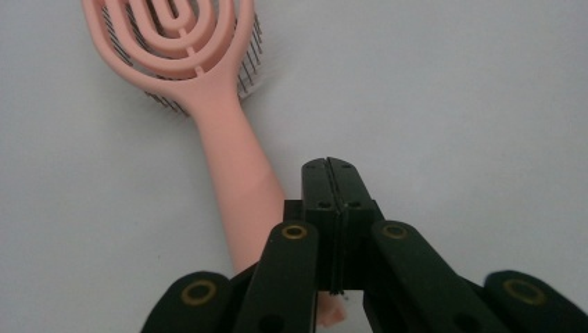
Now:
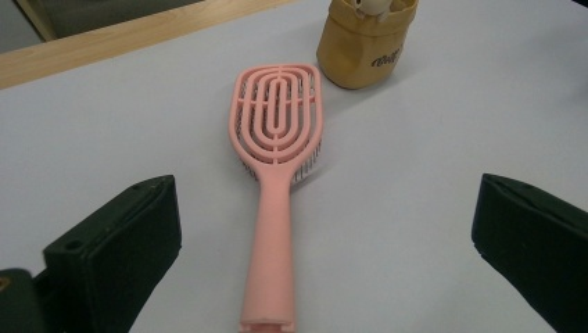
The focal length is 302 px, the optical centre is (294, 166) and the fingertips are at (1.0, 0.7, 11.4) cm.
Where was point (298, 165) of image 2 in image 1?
[238, 61]
